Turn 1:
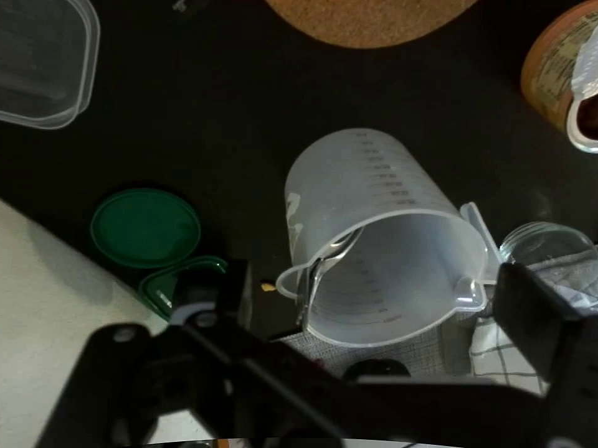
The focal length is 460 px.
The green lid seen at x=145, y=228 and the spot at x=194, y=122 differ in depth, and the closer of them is the spot at x=194, y=122.
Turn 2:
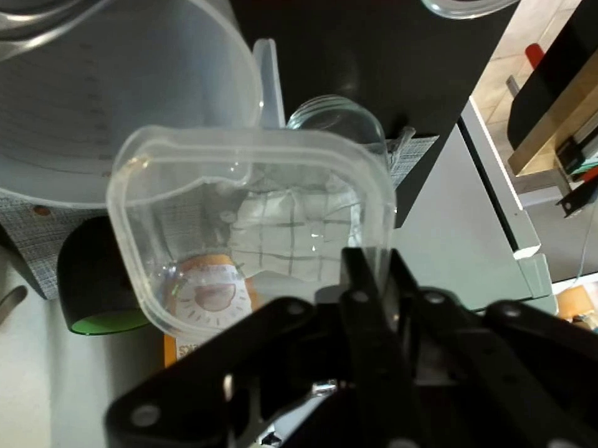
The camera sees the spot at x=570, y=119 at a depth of 0.537 m.
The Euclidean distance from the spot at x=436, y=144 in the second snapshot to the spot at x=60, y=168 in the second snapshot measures 0.384 m.
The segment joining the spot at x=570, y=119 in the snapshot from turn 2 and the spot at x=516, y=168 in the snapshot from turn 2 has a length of 0.127 m.
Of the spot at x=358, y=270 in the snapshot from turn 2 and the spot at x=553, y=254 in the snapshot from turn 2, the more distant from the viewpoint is the spot at x=553, y=254 in the snapshot from turn 2.
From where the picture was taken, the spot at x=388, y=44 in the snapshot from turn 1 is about 0.298 m away.
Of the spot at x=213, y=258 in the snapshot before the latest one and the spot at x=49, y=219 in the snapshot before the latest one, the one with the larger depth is the spot at x=213, y=258 in the snapshot before the latest one.
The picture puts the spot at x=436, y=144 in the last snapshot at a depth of 0.494 m.
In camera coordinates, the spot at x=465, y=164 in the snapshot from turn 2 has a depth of 0.957 m.
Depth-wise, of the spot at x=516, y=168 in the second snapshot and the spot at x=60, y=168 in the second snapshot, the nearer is the spot at x=60, y=168 in the second snapshot.
